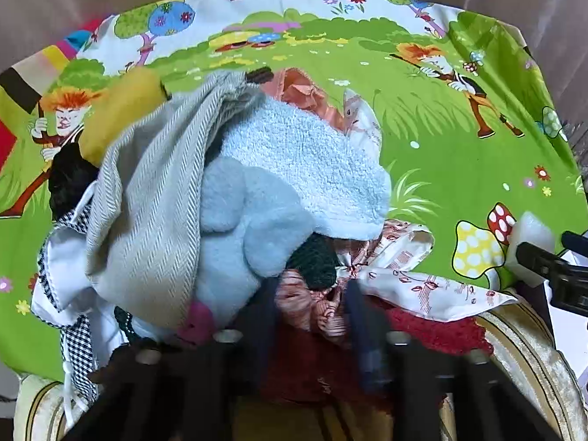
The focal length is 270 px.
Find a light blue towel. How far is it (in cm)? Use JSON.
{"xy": [316, 165], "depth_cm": 15.6}
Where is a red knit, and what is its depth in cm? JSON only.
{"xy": [430, 332], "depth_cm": 11.4}
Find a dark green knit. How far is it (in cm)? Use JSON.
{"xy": [316, 262], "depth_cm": 13.7}
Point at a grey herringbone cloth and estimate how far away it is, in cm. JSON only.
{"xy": [149, 210], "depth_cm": 9.9}
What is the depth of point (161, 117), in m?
0.112
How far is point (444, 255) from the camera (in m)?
0.202
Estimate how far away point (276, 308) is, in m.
0.098
